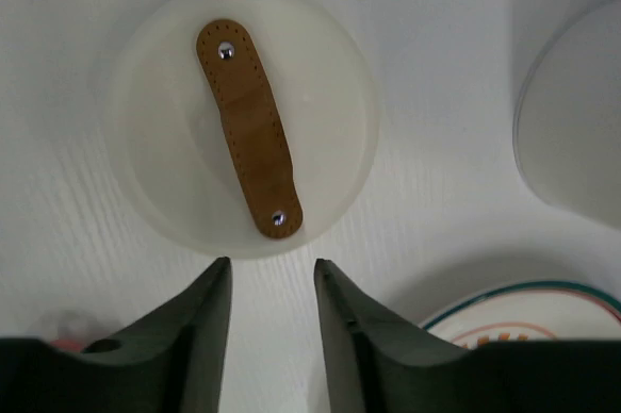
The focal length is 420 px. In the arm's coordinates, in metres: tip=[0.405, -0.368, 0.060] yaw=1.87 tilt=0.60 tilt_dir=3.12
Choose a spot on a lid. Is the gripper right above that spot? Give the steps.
Lid: pixel (174, 169)
Where the gripper would land: (257, 229)
Error right in the picture ≈ -0.035 m
Error up in the picture ≈ 0.029 m
Picture right, in the arm's axes = (cos(yaw), sin(yaw)) = (cos(1.87), sin(1.87)) = (-0.295, 0.956)
Picture up, in the arm's axes = (-sin(yaw), cos(yaw)) = (-0.956, -0.295)
Move = error right × picture right + error up × picture up = -0.035 × (-0.295, 0.956) + 0.029 × (-0.956, -0.295) = (-0.017, -0.042) m
New position = tip + move = (0.405, -0.368) + (-0.017, -0.042) = (0.388, -0.410) m
Length of the move = √((-0.017)² + (-0.042)²) = 0.045 m
Lined up (within 0.02 m)? 0.045 ≥ 0.02, so no
